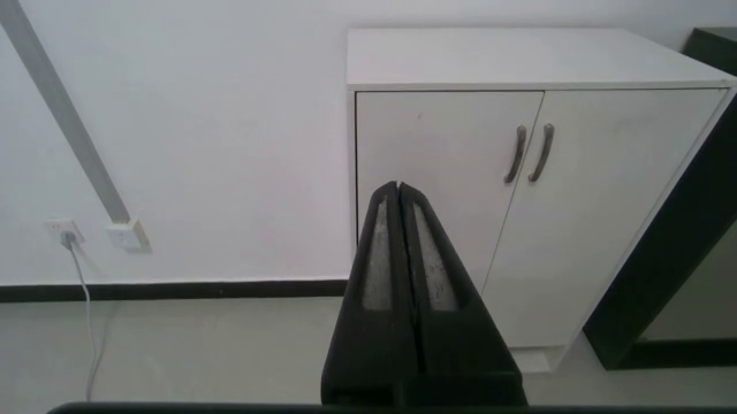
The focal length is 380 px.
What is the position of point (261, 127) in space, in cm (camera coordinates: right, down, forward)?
(-22.1, -18.3, 79.7)

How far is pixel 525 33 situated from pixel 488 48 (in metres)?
0.129

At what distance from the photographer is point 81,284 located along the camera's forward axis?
1.085m

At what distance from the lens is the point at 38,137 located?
79.1cm

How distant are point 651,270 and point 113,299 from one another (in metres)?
1.411

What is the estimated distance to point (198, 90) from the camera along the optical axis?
739mm

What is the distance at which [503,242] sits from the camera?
2.148 feet

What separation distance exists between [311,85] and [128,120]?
1.262ft

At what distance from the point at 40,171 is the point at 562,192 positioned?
1.070 m

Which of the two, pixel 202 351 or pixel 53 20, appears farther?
pixel 202 351

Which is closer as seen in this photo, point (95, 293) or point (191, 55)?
point (191, 55)

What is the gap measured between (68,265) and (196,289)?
34.0 centimetres

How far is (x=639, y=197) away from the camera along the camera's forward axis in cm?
60.4

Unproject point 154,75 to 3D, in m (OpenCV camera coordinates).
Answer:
(-0.403, -0.264, 0.716)

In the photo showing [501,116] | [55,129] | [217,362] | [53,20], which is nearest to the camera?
[501,116]

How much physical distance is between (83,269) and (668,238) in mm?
1440

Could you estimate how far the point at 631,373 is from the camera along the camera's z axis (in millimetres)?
1007

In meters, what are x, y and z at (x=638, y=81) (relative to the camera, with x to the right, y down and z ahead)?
(0.348, -0.170, 0.480)

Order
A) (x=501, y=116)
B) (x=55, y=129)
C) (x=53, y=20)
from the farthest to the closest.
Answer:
(x=55, y=129), (x=53, y=20), (x=501, y=116)

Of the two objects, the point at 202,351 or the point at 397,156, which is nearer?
the point at 397,156

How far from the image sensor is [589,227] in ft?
2.107

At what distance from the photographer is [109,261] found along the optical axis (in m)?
1.034

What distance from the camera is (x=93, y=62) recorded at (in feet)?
2.284
